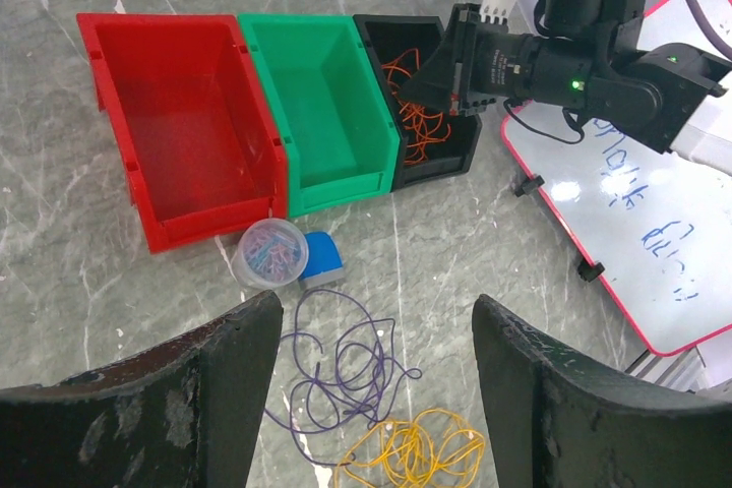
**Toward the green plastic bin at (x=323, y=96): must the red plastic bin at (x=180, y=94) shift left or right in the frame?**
Right

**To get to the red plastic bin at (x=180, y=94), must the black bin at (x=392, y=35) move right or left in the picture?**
Left

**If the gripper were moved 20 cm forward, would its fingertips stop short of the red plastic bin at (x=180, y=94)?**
Yes

